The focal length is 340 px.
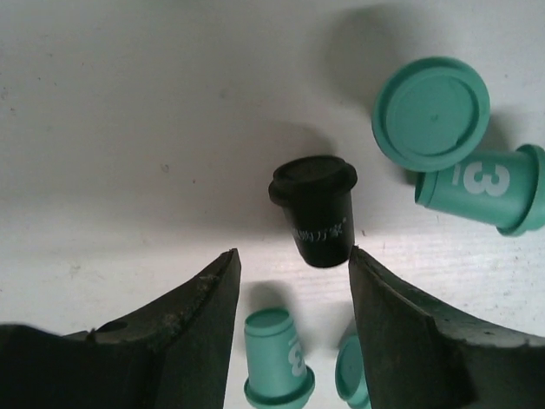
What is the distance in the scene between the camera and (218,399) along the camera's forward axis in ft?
0.359

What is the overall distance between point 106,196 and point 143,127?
0.140 ft

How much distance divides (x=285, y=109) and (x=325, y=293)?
0.094 m

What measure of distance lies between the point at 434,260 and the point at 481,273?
0.024m

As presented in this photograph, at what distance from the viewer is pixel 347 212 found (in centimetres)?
13.7

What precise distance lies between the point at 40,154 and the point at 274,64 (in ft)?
0.412

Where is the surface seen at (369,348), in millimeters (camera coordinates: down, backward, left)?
(48, -113, -32)

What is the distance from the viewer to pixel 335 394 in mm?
197

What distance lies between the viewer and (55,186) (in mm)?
175

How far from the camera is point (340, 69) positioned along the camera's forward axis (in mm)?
143

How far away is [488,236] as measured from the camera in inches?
6.21

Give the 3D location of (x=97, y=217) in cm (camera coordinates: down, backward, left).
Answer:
(0.7, -17.8, 9.2)

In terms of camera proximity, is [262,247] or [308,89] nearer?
[308,89]

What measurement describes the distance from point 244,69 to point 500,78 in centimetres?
10.6

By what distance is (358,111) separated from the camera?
0.147 m

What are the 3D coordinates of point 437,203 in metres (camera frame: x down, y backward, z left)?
(0.000, -0.133, -0.065)

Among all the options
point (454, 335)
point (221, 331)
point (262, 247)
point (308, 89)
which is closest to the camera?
point (454, 335)

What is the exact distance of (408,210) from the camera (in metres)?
0.158

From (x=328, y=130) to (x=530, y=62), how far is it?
0.084 m

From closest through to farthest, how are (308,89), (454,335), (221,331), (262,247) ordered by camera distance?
(454,335), (221,331), (308,89), (262,247)

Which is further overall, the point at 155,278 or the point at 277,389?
the point at 155,278

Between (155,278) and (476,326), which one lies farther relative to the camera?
(155,278)

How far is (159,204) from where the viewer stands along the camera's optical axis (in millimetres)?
172
